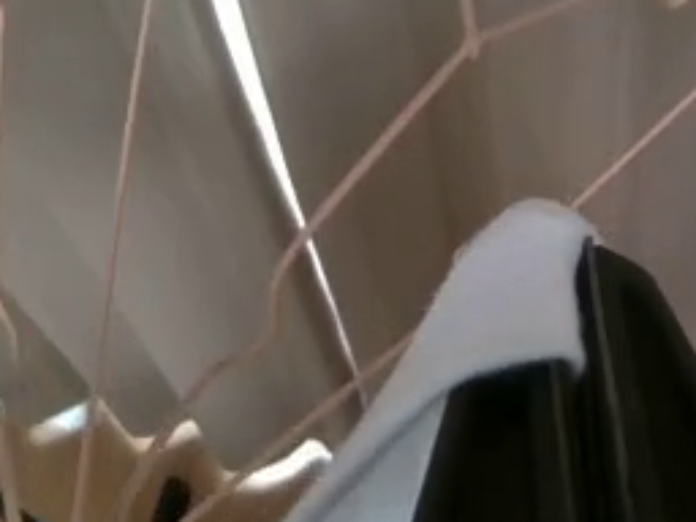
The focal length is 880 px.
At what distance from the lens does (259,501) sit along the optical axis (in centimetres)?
147.8

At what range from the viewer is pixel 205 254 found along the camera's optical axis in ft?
3.396

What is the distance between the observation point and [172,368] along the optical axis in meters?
1.220

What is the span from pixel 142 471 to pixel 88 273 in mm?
528

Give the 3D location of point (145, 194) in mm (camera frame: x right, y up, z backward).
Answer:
(-200, 66, -949)

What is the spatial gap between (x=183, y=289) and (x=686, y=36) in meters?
0.680

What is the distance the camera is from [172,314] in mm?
1134

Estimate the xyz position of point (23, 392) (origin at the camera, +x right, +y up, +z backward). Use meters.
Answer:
(-0.529, -0.222, -1.566)

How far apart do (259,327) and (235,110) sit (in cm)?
42.6

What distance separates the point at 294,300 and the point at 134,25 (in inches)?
14.89

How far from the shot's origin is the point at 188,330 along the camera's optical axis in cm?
116.4

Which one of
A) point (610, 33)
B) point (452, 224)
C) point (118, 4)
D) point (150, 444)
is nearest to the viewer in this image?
point (610, 33)

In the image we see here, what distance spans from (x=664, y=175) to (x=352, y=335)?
0.461 m

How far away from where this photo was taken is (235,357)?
47.70 inches

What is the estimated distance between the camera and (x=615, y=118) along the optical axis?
68.8 centimetres

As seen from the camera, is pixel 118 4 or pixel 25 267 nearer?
pixel 118 4

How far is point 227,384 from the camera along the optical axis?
1275mm

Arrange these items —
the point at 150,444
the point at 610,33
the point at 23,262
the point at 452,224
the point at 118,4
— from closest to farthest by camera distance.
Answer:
the point at 610,33, the point at 118,4, the point at 452,224, the point at 23,262, the point at 150,444

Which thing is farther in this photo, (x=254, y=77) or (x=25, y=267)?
(x=25, y=267)

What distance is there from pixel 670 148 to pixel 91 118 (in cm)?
52.0

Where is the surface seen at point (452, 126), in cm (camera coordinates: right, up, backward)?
(8.9, 11.2, -74.2)

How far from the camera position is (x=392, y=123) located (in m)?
0.764

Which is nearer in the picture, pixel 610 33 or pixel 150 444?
pixel 610 33
